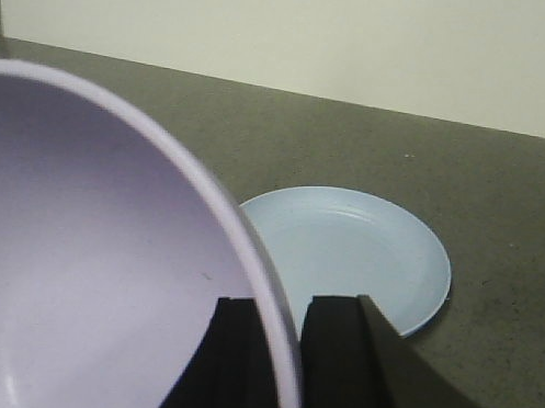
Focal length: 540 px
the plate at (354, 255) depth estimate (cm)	53
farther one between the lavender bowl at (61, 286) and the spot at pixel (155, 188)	lavender bowl at (61, 286)
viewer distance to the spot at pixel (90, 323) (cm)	16
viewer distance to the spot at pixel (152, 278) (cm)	15
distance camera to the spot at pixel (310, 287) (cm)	49
